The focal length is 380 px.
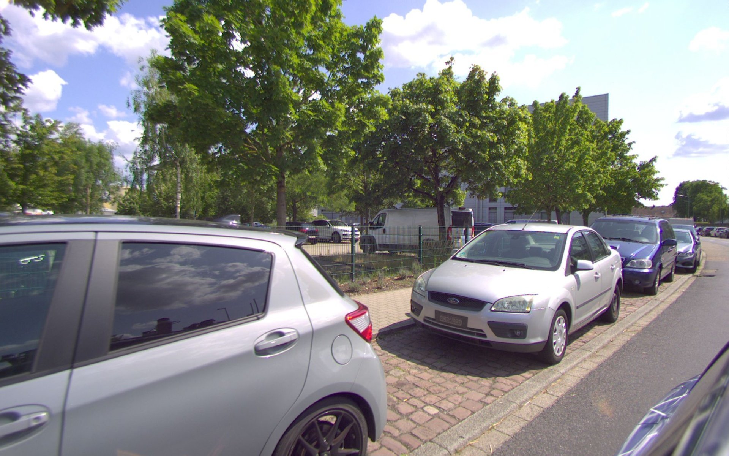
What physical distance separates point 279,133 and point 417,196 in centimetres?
1122

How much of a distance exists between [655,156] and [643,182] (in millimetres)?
2046

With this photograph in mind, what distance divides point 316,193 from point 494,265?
21.5 meters

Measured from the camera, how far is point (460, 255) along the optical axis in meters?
5.47

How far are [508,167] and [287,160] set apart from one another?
27.1 feet

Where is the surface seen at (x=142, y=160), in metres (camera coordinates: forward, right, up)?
(21.84, -12.60, 3.54)

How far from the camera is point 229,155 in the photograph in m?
7.73

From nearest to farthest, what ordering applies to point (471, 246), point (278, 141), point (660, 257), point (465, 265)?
point (465, 265)
point (471, 246)
point (278, 141)
point (660, 257)

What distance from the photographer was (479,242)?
5.65 metres

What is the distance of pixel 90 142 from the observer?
106 feet

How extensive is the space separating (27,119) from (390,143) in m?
17.6

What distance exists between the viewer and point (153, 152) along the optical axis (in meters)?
22.0

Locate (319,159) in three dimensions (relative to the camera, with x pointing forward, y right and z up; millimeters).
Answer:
(8291, -886, 1357)

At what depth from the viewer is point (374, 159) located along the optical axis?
1249cm

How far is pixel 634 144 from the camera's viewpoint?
29557 millimetres

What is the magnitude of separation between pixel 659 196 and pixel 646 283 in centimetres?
2693

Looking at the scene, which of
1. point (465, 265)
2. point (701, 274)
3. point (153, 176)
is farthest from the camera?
point (153, 176)

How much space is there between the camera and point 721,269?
43.9 feet

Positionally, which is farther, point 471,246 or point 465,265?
point 471,246

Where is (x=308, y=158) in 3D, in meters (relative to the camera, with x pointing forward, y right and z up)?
(6.96, -0.94, 1.16)

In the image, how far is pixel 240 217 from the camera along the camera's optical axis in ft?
8.26

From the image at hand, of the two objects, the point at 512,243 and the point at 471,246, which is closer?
the point at 471,246

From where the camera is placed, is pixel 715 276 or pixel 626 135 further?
pixel 626 135
